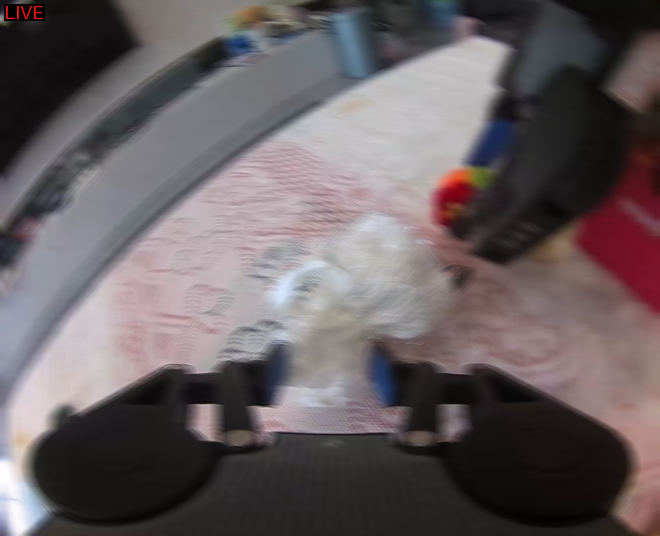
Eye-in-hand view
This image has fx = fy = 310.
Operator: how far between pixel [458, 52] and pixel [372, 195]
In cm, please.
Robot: Pixel [372, 195] lies at a distance from pixel [458, 52] of about 40.0 centimetres.
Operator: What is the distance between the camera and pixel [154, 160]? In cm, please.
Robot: The z-distance from the camera to pixel [154, 160] is 118.7 centimetres.
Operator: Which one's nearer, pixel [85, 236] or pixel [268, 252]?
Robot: Of pixel [85, 236] and pixel [268, 252], the camera is closer to pixel [268, 252].
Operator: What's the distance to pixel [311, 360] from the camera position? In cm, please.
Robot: The distance from the camera to pixel [311, 360] comes out to 12.5 centimetres.
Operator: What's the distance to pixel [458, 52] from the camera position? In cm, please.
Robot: The photo places pixel [458, 52] at a depth of 39.3 centimetres.
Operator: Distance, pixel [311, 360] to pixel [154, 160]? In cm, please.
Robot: Pixel [154, 160] lies at a distance from pixel [311, 360] of about 144.8 centimetres.
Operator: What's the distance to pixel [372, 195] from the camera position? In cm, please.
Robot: Looking through the camera, pixel [372, 195] is about 23.9 centimetres away.
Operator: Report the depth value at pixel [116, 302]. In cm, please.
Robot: The camera sees pixel [116, 302] at a depth of 26.7 centimetres.
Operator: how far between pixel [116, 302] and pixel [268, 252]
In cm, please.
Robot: The distance of pixel [116, 302] from pixel [268, 252] is about 18.6 centimetres.
